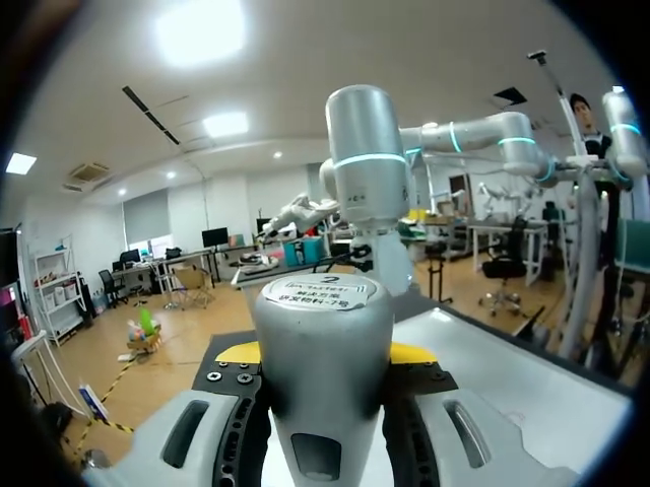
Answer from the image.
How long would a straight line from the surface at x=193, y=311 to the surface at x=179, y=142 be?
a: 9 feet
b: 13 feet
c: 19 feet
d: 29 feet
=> a
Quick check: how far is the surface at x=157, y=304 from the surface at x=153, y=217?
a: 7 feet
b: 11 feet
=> a
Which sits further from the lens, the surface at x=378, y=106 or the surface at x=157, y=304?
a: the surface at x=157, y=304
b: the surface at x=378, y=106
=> a
